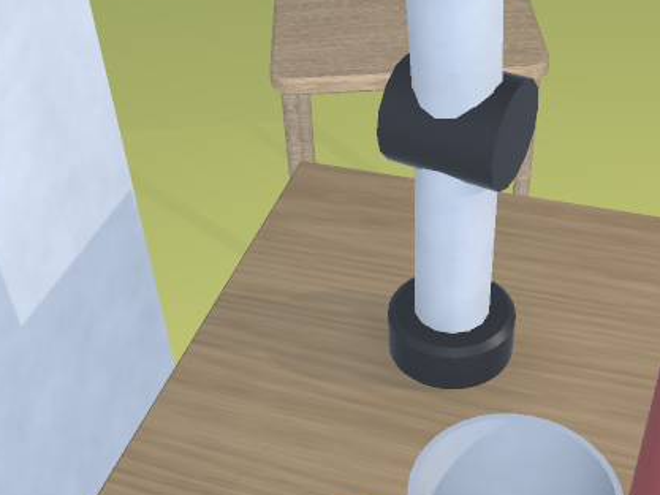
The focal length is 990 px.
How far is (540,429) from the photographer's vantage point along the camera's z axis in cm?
42.6

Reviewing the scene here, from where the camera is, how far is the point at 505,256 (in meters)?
0.67

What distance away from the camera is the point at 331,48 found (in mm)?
1605

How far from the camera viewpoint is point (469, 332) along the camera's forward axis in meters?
0.57

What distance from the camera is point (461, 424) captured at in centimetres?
42.7

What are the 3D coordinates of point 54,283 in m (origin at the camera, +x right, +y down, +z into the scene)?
(-0.216, 0.029, 0.776)

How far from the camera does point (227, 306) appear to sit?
0.65 meters

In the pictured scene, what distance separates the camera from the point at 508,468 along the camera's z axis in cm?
44.4

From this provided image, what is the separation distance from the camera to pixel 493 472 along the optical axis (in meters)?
0.45

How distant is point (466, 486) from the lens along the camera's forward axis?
446 mm

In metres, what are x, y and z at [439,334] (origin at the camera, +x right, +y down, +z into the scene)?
(0.063, 0.050, 0.572)
